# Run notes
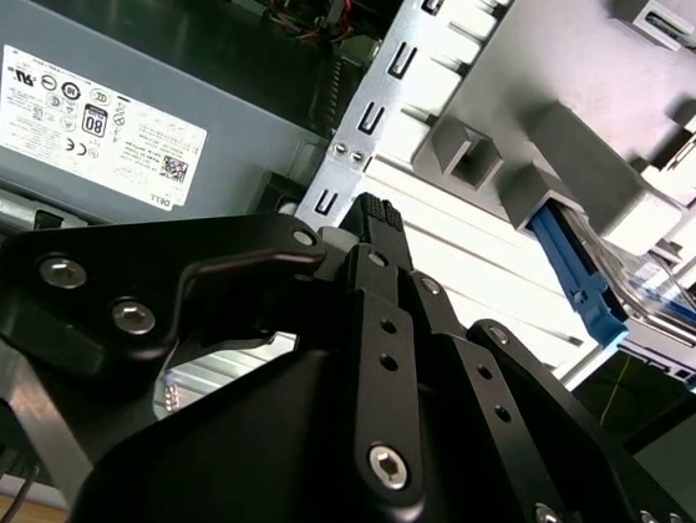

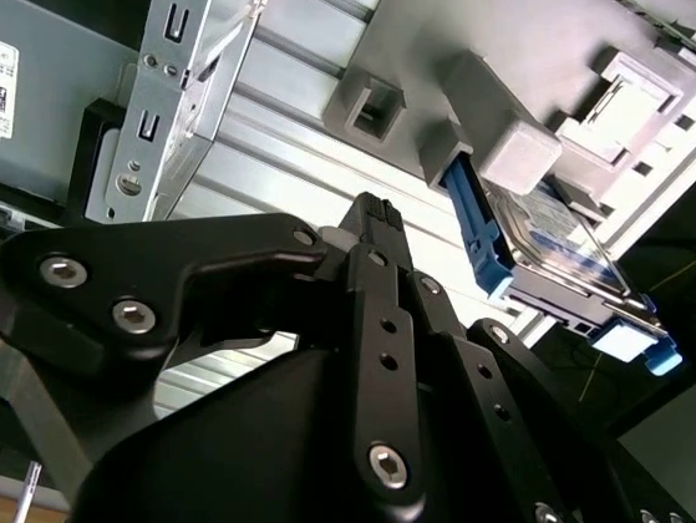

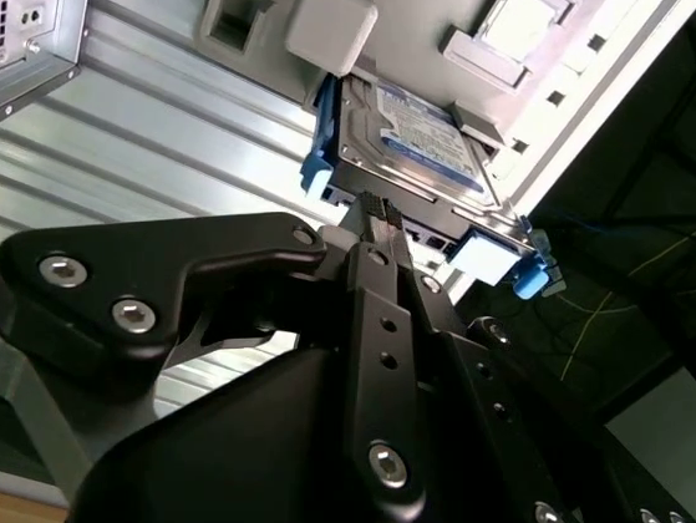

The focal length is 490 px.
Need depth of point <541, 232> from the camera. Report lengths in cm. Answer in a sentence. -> Point <541, 232> sits about 135.4 cm away.
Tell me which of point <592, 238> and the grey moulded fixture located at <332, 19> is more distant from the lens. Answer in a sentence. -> Point <592, 238> is deeper.
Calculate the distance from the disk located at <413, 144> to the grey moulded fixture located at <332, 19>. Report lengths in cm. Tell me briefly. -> Around 8.4 cm.
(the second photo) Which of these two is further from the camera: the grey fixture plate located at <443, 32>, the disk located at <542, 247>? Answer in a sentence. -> The grey fixture plate is more distant.
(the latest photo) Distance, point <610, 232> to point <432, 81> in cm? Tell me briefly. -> Estimated: 122.9 cm.
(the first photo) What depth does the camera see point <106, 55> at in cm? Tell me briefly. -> Looks like 17.8 cm.
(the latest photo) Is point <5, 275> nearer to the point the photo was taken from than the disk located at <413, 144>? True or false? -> True.
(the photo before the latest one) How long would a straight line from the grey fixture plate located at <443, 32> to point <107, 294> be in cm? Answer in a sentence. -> They're about 29.9 cm apart.
